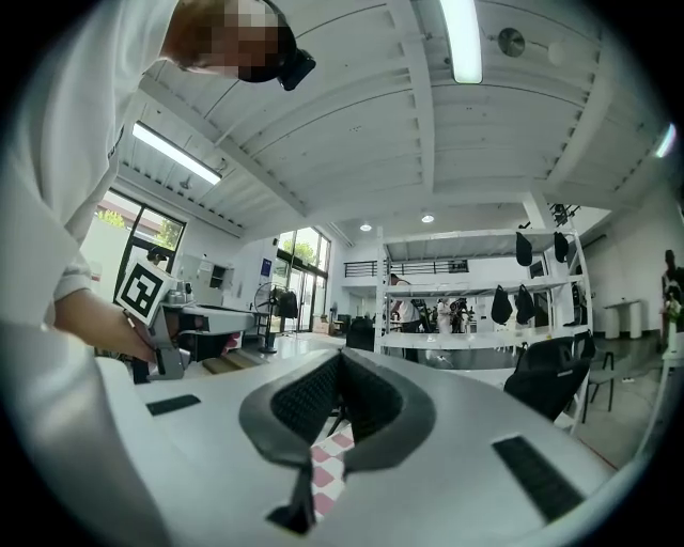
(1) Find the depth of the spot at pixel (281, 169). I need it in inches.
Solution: 68.5 inches
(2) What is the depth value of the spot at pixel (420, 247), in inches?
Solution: 54.4 inches
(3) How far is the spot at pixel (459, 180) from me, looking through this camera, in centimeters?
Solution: 160.9 centimeters
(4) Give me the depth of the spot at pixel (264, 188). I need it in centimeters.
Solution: 186.1 centimeters
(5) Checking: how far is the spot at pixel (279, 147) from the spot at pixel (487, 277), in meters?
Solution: 6.231 meters
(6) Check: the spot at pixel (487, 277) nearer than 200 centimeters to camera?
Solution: no
